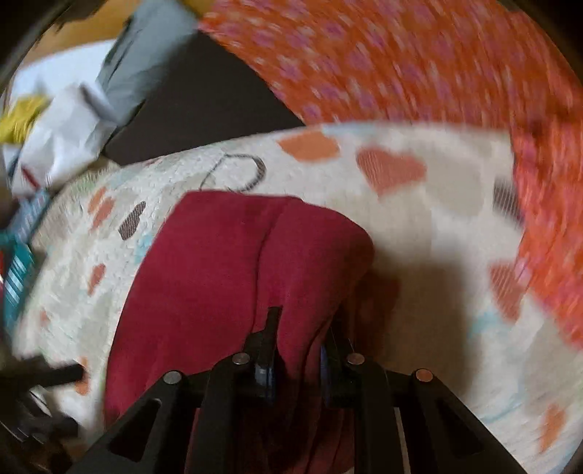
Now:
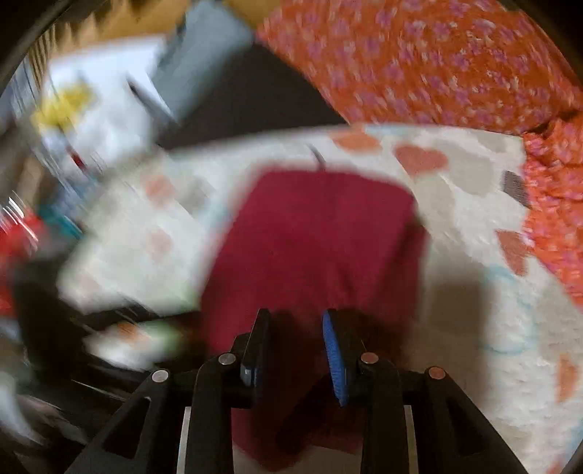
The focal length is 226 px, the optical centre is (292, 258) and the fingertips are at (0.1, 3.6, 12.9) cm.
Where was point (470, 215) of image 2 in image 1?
[454, 245]
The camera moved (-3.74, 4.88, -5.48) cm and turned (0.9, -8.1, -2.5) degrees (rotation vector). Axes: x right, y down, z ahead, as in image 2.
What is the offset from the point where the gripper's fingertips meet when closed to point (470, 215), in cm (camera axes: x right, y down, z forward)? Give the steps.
Same point in image 1: (454, 245)
Lens distortion: too large to triangulate
Depth by eye ≈ 20.4 cm
Right of the camera ≈ 21.2 cm
Down from the camera ≈ -5.2 cm
From the fingertips = (right, down, depth) - fingertips = (21.2, -5.2, 20.4) - (0.1, 3.6, 12.9) = (21.1, -8.8, 7.5) cm
Between the fingers? no
